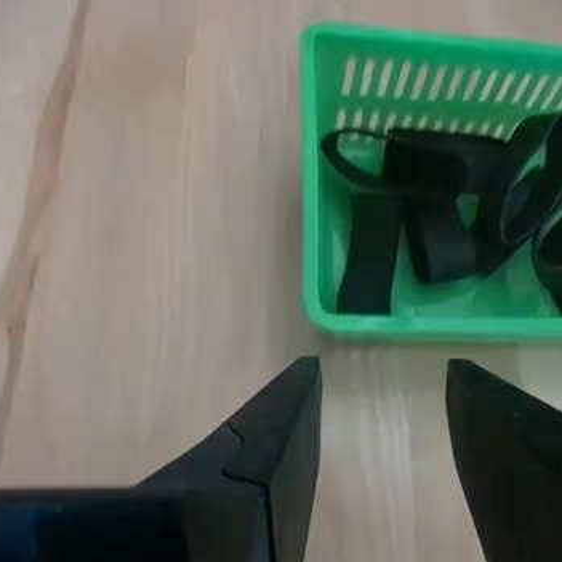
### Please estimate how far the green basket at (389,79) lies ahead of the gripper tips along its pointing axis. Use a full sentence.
For the fingertips to be even with the green basket at (389,79), the arm must advance 119 mm.

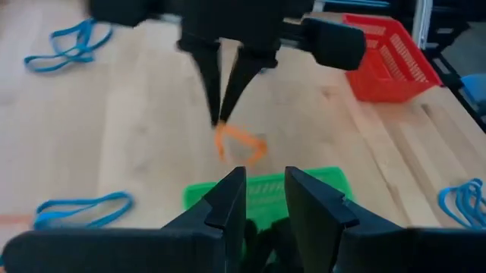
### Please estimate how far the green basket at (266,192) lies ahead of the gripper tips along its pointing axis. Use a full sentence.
For the fingertips to be even with the green basket at (266,192), the arm must advance 108 mm.

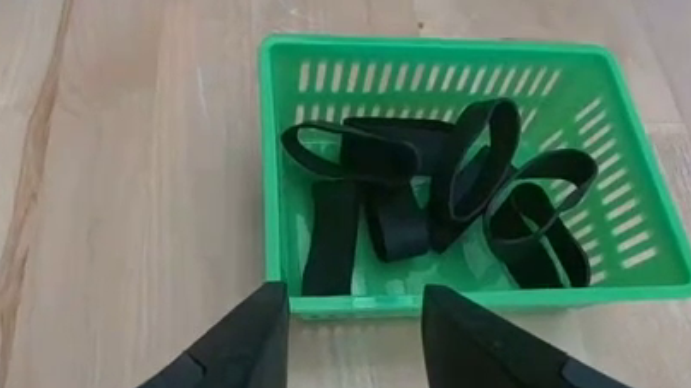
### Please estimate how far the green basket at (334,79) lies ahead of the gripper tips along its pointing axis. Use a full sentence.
For the fingertips to be even with the green basket at (334,79), the arm must advance 145 mm.

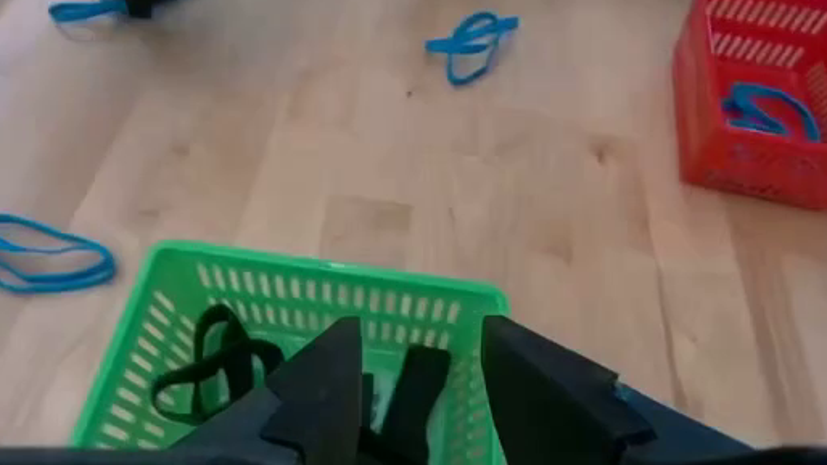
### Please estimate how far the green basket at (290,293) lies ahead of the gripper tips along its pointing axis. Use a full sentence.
For the fingertips to be even with the green basket at (290,293), the arm must advance 116 mm.

